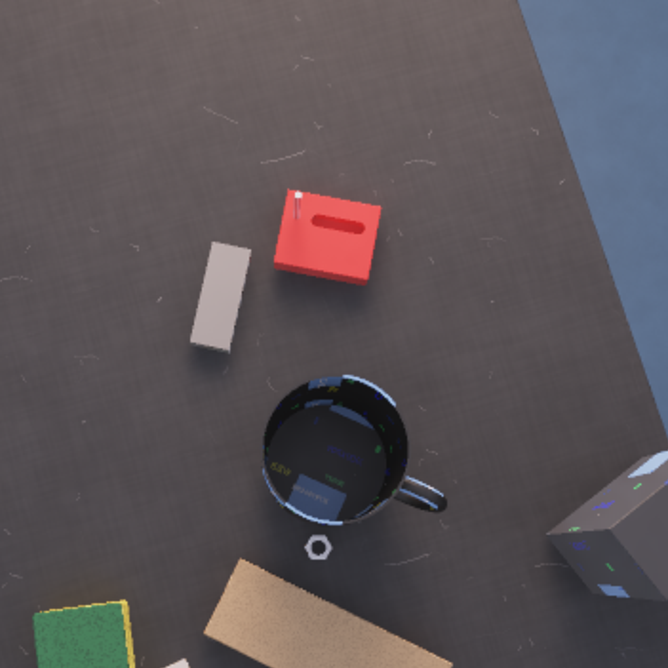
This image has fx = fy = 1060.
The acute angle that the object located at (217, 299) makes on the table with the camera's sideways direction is 78°.
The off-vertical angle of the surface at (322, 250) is 90°.
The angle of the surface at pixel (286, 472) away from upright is 90°.
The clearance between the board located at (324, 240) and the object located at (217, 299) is 0.018 m.
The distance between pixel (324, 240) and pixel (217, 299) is 0.086 m.
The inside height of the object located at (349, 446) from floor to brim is 0.103 m.
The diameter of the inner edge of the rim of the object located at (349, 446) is 0.088 m.
